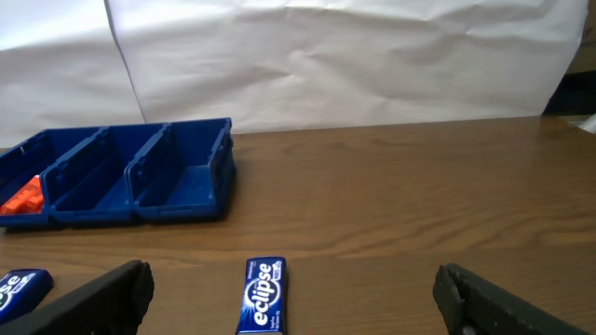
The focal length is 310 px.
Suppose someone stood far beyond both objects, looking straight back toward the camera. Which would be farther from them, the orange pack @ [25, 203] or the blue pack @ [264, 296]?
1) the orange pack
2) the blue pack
2
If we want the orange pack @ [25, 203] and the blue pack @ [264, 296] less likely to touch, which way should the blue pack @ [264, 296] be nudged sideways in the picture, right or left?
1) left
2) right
2
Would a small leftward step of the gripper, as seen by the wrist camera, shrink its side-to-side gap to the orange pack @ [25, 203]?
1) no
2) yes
2
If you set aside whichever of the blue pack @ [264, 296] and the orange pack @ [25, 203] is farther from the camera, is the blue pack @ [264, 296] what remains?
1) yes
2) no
1
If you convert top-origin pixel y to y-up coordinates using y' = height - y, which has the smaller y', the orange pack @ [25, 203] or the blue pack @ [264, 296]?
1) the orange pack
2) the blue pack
2
